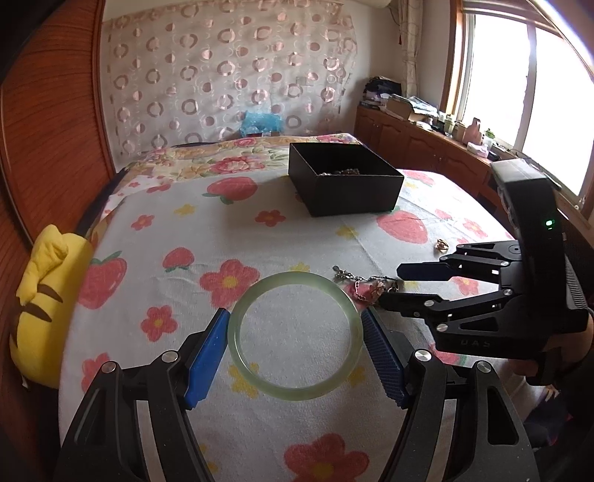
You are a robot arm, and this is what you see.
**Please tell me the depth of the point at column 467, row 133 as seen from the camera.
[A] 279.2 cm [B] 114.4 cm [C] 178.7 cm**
B

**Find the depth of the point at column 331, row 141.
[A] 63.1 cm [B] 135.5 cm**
B

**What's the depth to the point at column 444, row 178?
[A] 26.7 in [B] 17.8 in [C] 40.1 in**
B

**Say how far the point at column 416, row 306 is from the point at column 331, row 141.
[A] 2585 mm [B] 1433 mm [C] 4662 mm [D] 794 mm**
B

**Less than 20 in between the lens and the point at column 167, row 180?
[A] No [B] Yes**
A

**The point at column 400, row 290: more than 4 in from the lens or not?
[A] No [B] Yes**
B

